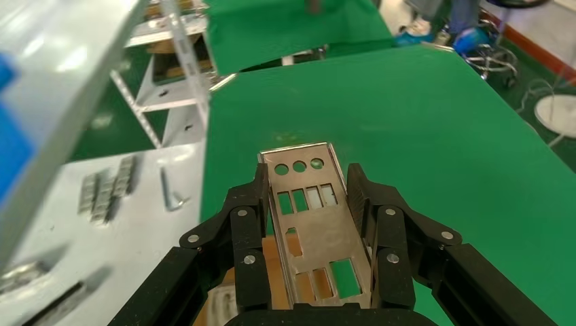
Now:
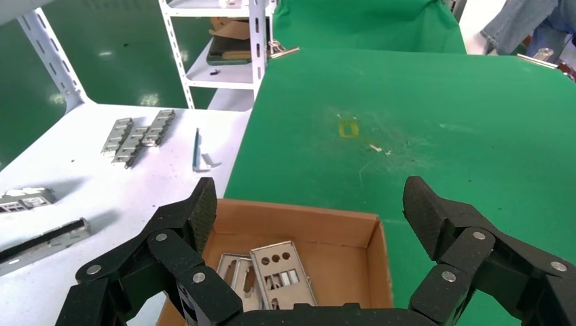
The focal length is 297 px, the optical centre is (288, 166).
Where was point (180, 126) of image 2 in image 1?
[144, 170]
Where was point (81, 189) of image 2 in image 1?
[69, 254]
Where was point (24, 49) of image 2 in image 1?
out of view
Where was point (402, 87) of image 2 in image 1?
[329, 97]
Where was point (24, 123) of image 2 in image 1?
out of view
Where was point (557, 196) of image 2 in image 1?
[454, 172]
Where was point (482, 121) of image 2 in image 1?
[397, 117]
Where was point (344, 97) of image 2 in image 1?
[281, 119]
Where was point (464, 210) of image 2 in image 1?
on the gripper
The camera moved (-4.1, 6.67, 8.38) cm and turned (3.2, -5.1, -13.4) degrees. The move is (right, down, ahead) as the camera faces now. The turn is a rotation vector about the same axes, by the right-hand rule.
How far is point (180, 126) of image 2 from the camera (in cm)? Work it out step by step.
Same point in image 1: (144, 170)
Lens distortion: small
Without the rotation = (144, 170) rotated by (-3.2, 5.1, 13.4) degrees = (176, 157)
Shift in y = 157 - 126 = 31 px
Pixels from centre = 157 - 166 = -9 px
Depth = (focal length × move down - pixels from centre × move ahead) / shift = (297 × 6.67 - (-9) × 8.38) / 31 = (1980.99 - (-75.42)) / 31 = 2056.41 / 31 = 66.3 cm
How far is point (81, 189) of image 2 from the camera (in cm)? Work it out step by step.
Same point in image 1: (69, 254)
Lens distortion: small
Without the rotation = (69, 254) rotated by (-3.2, 5.1, 13.4) degrees = (90, 218)
Shift in y = 218 - 189 = 29 px
Pixels from centre = 218 - 166 = 52 px
Depth = (focal length × move down - pixels from centre × move ahead) / shift = (297 × 6.67 - 52 × 8.38) / 29 = (1980.99 - 435.76) / 29 = 1545.23 / 29 = 53.3 cm
